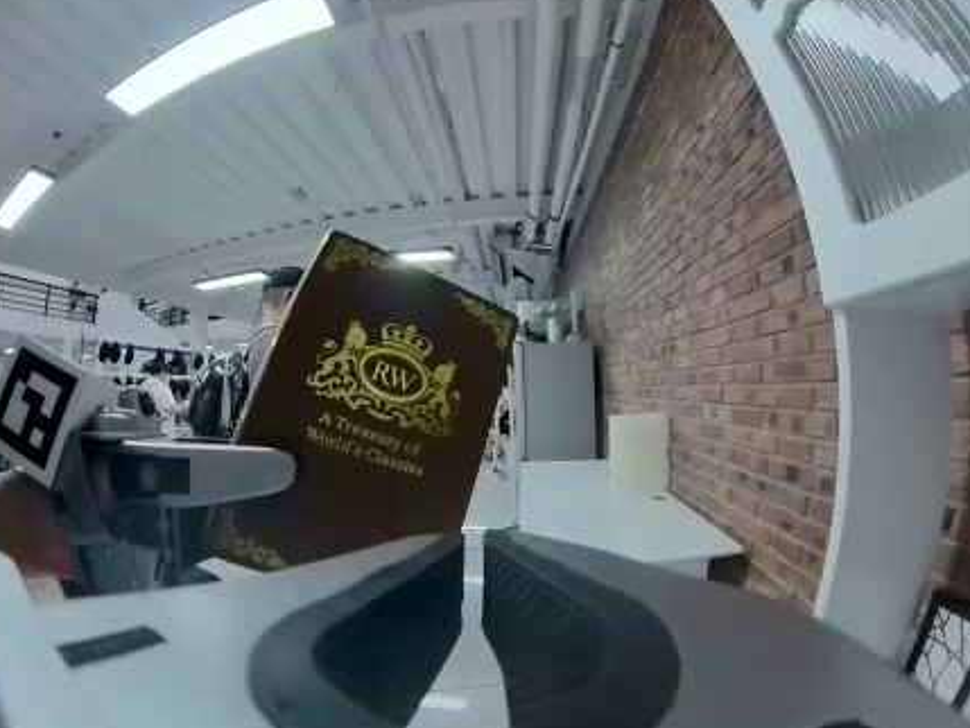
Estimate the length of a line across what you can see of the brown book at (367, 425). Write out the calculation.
Physical span ~ 15.4 cm
Endpoints: (253, 384), (478, 466)
Apparent span = sqrt((478 - 253)**2 + (466 - 384)**2) = 239 px
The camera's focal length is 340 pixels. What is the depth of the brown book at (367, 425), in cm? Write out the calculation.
Distance = focal length * physical span / apparent span = 340 * 15.4 / 239 = 21.9 cm
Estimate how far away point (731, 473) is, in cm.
84.0
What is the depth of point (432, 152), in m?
2.309
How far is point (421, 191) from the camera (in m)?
2.845
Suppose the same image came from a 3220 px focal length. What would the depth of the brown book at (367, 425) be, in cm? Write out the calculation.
Distance = focal length * physical span / apparent span = 3220 * 15.4 / 239 = 207.5 cm
